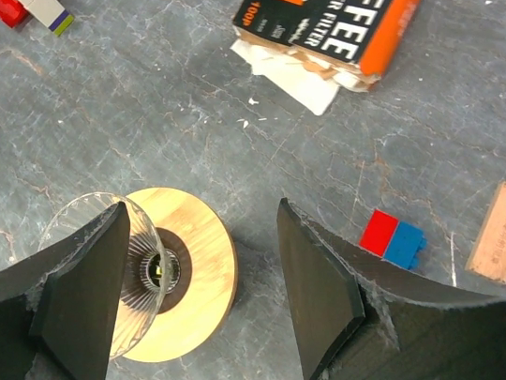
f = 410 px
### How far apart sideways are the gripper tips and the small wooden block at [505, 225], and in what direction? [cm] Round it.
23 centimeters right or so.

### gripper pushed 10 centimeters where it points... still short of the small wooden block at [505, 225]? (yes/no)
No

